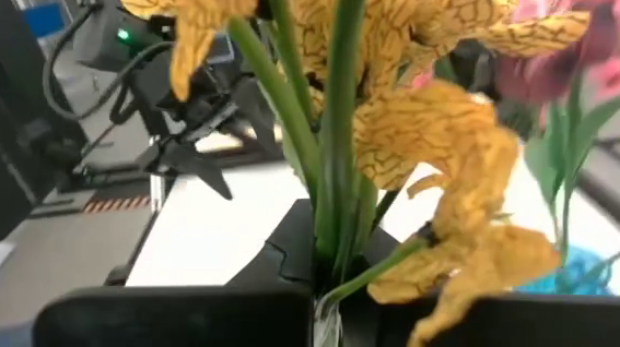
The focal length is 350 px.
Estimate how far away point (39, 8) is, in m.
3.483
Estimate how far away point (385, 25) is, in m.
0.067
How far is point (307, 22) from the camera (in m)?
0.070
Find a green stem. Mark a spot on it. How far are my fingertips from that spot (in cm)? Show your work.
Where the fingertips would meet: at (328, 212), depth ≈ 10.9 cm
Green stem: at (283, 100), depth ≈ 7.5 cm
Ahead = object depth − fingertip depth = 7.5 − 10.9 = -3.4 cm
Right of the fingertips ≈ -1.3 cm
Down from the fingertips ≈ -2.9 cm
Distance = √(ahead² + right² + down²) = √((-3.4)² + (-1.3)² + (-2.9)²) = 4.7 cm
